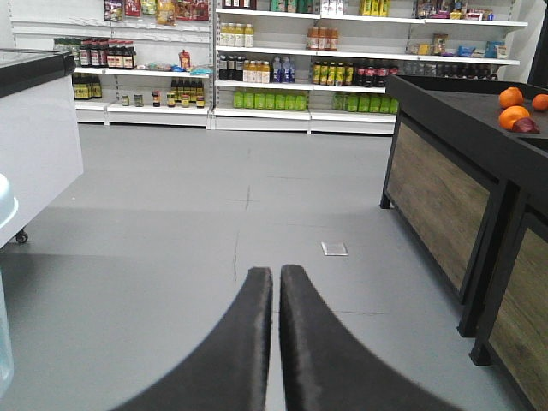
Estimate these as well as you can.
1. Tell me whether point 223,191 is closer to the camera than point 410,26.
yes
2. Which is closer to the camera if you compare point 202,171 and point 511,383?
point 511,383
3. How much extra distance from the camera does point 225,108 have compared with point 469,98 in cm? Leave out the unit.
200
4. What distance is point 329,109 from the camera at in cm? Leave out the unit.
426
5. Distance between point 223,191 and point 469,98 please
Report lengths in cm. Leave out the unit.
146
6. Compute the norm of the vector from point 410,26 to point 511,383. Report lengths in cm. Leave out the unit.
359
